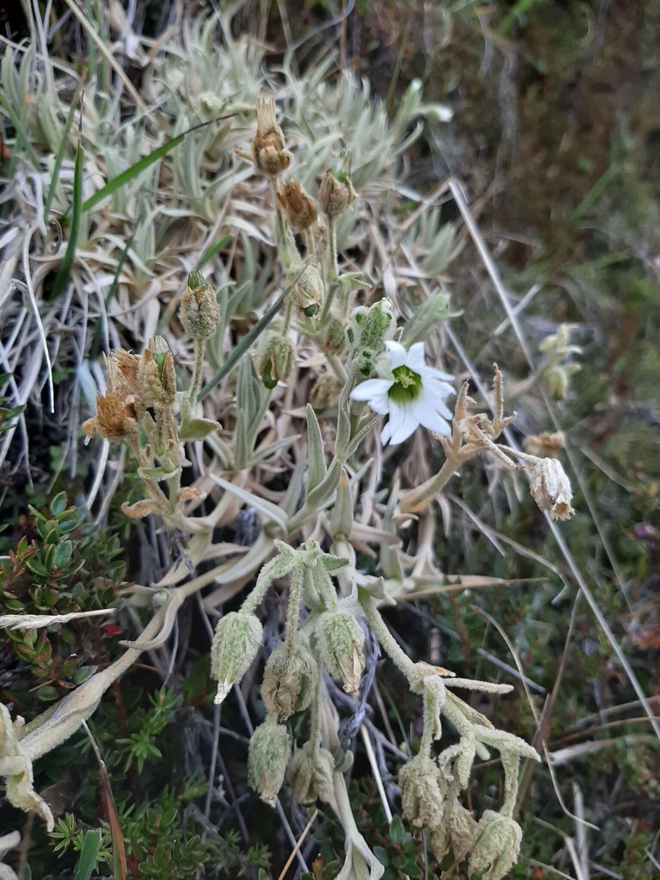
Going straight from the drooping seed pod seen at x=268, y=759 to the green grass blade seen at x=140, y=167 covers 0.124 m.
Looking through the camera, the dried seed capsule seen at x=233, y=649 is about 0.135 m away.
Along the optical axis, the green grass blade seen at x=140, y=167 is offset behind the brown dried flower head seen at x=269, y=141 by 0.027 m.
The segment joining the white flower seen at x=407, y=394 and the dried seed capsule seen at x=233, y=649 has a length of 0.050 m.
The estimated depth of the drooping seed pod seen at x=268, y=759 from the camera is 0.139 m.
